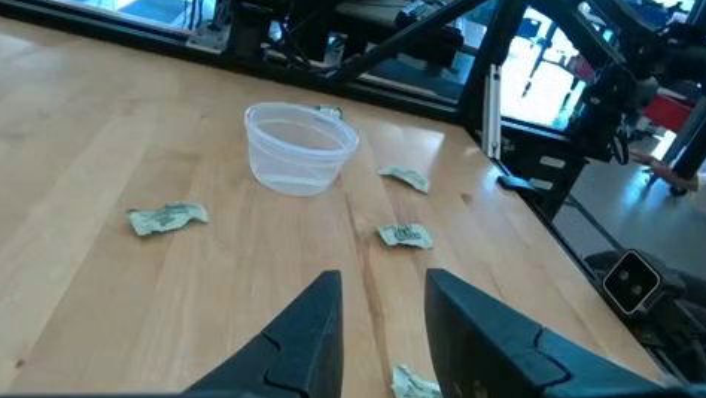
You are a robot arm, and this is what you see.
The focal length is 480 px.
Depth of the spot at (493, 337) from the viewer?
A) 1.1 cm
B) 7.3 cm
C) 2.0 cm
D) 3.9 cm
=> B
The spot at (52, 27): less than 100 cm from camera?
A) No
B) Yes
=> B
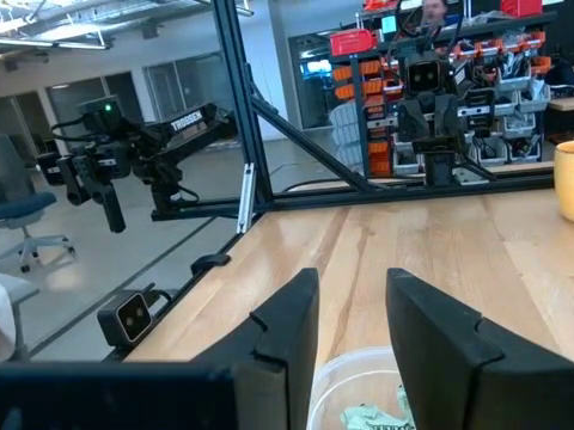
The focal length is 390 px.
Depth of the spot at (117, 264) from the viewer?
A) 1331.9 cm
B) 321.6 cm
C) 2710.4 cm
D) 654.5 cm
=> B
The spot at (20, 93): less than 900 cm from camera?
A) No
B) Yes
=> B
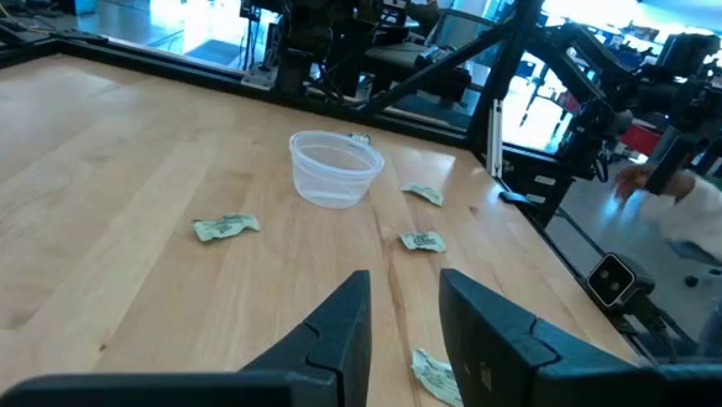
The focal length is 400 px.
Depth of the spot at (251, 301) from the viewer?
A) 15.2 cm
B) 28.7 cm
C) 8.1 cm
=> B
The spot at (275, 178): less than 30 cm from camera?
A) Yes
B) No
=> B
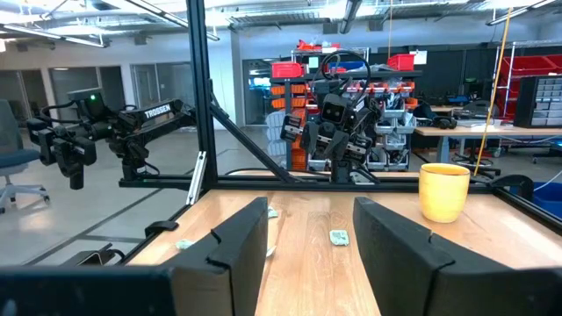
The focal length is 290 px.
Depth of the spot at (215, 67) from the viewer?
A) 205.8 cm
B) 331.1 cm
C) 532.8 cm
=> C
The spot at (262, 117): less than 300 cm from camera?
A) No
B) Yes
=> A
